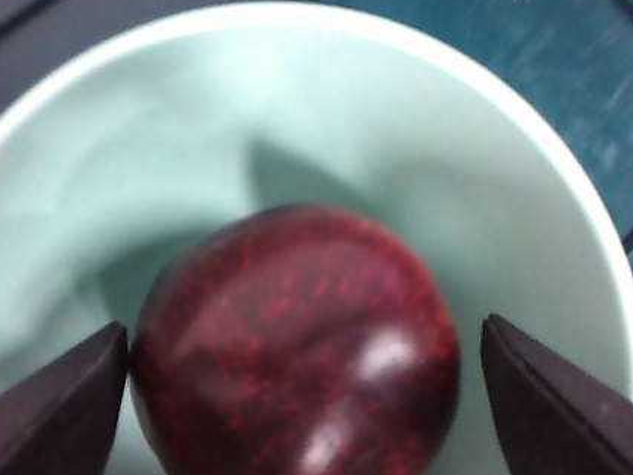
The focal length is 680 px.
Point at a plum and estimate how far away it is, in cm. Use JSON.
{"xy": [297, 361], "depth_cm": 9.5}
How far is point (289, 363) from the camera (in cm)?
9.5
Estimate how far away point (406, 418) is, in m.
0.10
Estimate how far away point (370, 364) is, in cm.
9.6
